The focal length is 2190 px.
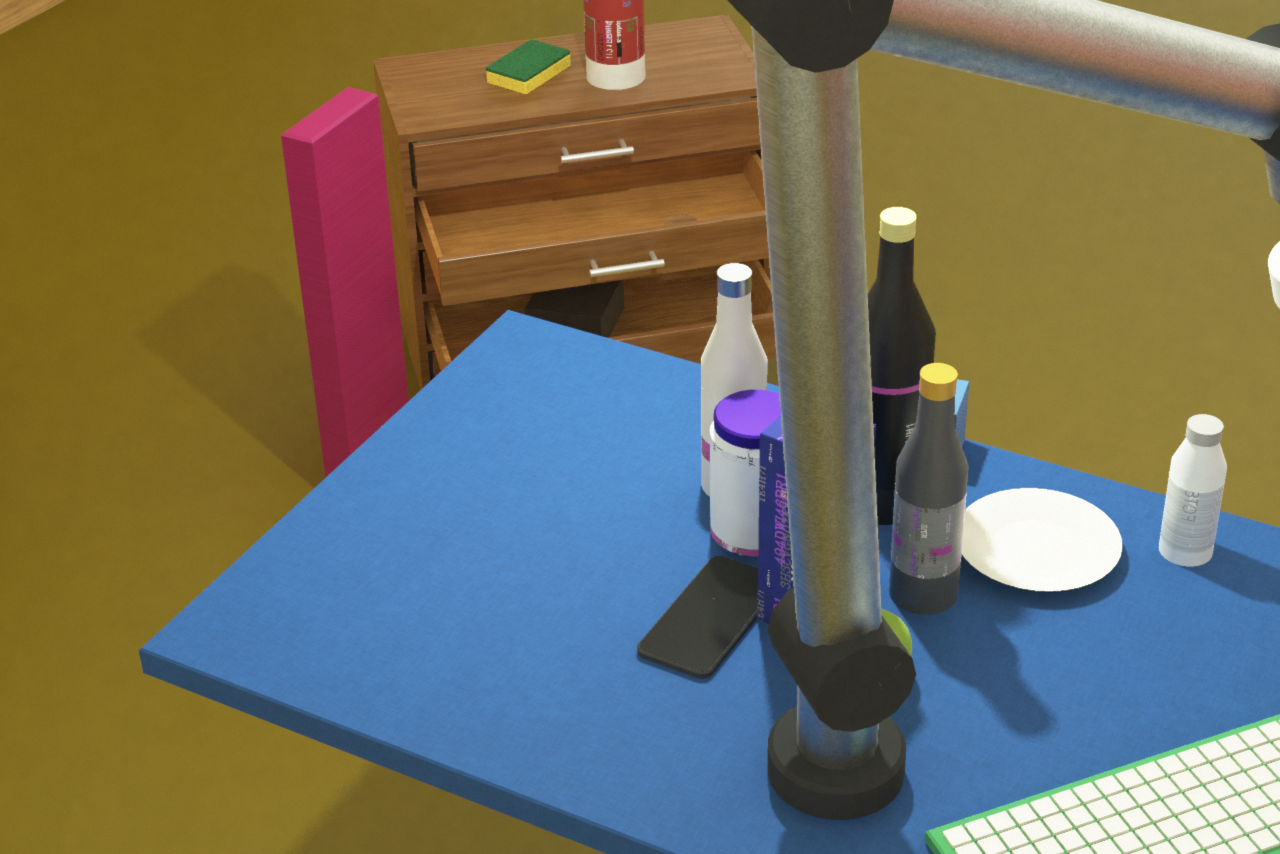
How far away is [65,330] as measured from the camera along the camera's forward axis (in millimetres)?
3578

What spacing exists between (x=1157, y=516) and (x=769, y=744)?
1.612 feet

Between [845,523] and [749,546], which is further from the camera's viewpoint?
[749,546]

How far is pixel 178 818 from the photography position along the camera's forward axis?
267.2 centimetres

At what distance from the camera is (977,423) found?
3.311 meters

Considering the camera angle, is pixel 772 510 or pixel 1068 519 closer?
pixel 772 510

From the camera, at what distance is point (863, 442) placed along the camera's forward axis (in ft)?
4.961

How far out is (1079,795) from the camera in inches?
66.31

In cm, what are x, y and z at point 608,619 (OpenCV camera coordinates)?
(-2.7, 16.6, 189.1)

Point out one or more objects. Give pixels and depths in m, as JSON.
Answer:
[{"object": "bottle", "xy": [1194, 494], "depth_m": 1.888}, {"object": "plate", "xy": [1040, 539], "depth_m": 1.962}]

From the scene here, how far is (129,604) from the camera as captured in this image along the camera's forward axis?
9.862 ft

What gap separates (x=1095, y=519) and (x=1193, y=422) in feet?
0.471

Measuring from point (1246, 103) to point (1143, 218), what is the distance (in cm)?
237.5

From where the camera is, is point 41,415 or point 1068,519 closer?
point 1068,519

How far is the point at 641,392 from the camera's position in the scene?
2.172 meters

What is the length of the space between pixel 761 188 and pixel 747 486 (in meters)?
1.436

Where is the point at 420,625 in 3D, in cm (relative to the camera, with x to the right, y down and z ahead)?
(-19.0, 17.1, 189.0)

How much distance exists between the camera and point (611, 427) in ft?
6.969
